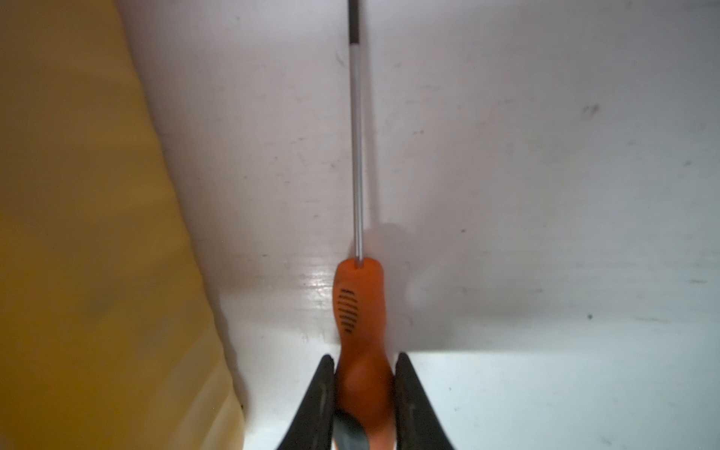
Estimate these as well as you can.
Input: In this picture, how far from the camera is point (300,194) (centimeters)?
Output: Roughly 8.3 centimeters
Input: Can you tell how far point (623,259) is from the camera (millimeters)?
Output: Roughly 78 millimeters
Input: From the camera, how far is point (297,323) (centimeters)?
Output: Roughly 10.2 centimeters
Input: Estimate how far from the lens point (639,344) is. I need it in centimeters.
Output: Roughly 8.7 centimeters
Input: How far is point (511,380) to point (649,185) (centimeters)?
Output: Roughly 7.6 centimeters
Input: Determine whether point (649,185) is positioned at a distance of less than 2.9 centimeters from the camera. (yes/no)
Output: No
